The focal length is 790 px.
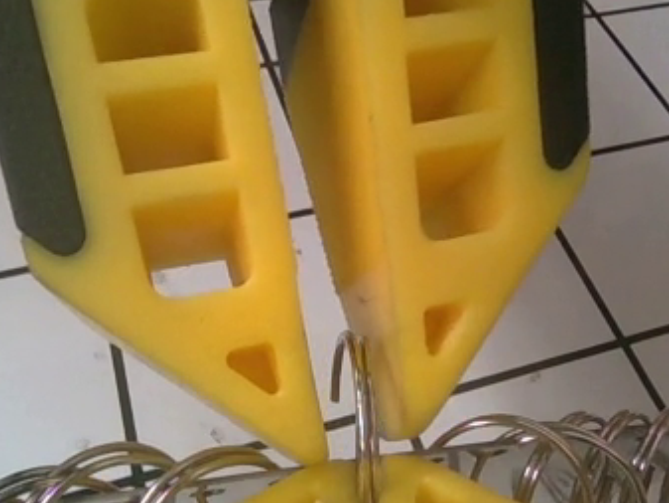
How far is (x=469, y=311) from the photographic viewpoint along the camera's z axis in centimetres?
9.1

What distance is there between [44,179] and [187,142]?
17 mm

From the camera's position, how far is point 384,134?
85 mm

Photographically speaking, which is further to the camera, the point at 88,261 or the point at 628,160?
the point at 628,160

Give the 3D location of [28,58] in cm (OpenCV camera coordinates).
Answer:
(-2.9, -1.8, 7.5)

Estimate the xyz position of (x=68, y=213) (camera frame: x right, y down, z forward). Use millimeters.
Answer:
(-26, -4, 77)

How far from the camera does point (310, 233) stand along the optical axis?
34.8cm

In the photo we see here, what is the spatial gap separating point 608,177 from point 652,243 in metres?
0.041

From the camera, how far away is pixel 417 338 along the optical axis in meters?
0.090

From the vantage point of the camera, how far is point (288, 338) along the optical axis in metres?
0.086

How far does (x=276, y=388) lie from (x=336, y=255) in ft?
0.099

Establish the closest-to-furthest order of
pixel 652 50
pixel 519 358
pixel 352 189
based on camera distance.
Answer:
pixel 352 189 → pixel 519 358 → pixel 652 50

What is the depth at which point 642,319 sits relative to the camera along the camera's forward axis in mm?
335

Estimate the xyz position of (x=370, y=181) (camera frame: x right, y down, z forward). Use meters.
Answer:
(0.004, -0.008, 0.090)

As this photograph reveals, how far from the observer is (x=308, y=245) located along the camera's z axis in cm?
34.5

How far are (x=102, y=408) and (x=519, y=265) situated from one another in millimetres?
237

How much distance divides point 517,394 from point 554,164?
23.5cm

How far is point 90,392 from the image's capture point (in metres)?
0.299

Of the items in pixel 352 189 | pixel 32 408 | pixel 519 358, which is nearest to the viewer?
pixel 352 189

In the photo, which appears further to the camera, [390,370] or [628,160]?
[628,160]

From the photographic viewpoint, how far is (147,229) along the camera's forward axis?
85 millimetres

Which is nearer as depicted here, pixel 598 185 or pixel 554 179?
pixel 554 179
